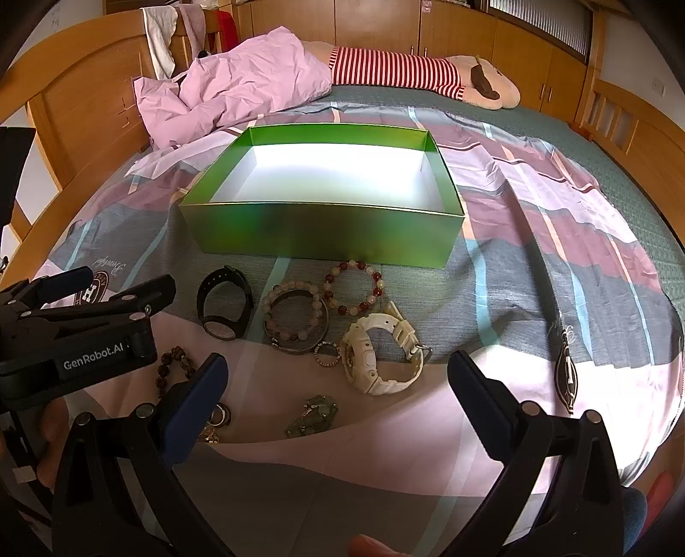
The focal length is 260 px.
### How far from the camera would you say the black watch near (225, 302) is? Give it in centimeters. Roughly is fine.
24

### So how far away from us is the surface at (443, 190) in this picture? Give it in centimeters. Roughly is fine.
26

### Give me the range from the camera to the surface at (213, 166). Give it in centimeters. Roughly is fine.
27

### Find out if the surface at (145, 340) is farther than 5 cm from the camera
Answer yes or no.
Yes

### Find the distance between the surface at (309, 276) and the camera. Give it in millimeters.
256

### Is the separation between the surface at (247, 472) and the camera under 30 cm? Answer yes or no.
Yes

